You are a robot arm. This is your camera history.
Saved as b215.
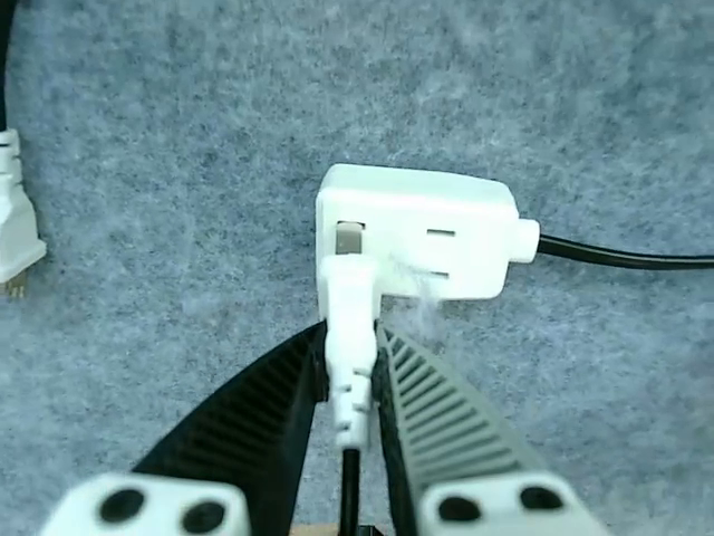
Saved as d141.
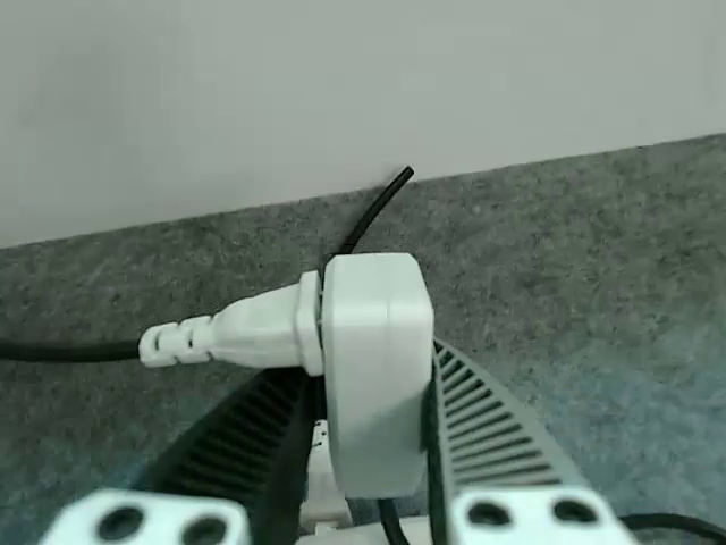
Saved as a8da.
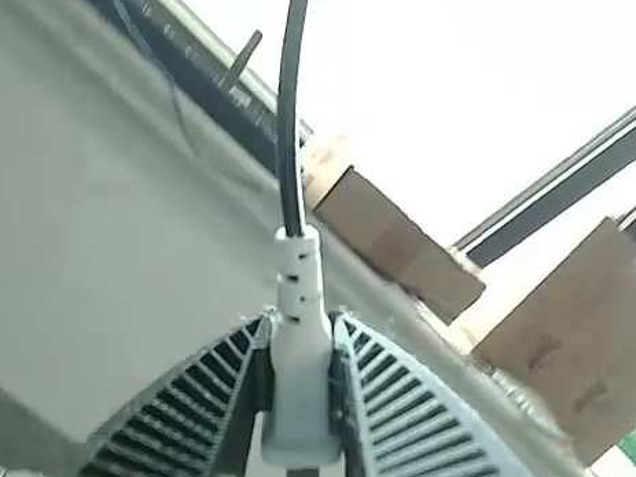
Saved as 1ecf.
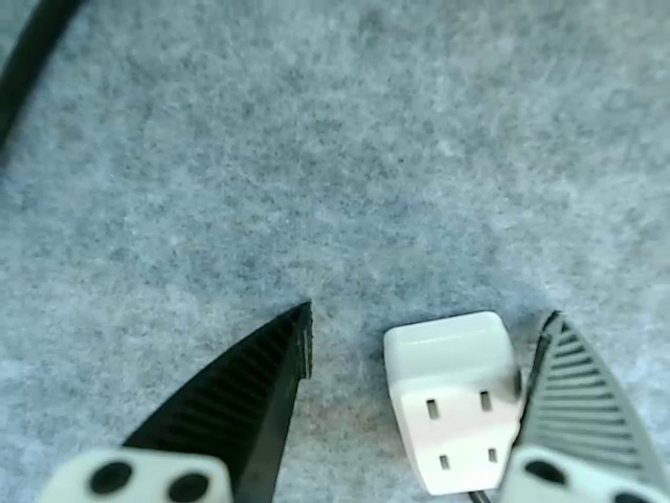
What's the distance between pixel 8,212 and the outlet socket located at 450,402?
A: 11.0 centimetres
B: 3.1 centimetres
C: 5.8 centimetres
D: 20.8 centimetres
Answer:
A
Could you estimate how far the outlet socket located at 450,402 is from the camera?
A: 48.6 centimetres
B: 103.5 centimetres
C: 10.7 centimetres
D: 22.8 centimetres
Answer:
C
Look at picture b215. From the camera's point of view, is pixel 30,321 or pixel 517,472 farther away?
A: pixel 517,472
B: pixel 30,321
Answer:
B
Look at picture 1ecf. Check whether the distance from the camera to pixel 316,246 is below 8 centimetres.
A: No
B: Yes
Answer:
A
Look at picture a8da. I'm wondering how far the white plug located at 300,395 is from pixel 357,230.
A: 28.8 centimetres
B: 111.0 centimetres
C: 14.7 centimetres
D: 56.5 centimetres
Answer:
D
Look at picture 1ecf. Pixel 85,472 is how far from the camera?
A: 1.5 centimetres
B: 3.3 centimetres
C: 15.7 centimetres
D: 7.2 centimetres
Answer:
D
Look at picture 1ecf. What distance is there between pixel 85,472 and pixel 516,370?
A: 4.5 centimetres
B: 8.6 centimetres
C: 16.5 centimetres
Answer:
B
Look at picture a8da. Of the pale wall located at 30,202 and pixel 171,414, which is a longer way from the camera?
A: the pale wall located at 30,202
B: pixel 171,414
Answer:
A
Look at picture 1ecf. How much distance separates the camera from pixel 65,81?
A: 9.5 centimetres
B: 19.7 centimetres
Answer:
A
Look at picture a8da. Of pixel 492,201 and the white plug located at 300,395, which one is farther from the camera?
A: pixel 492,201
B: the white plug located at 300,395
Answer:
A
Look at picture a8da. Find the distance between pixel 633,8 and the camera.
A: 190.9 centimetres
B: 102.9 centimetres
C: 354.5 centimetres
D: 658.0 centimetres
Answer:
B
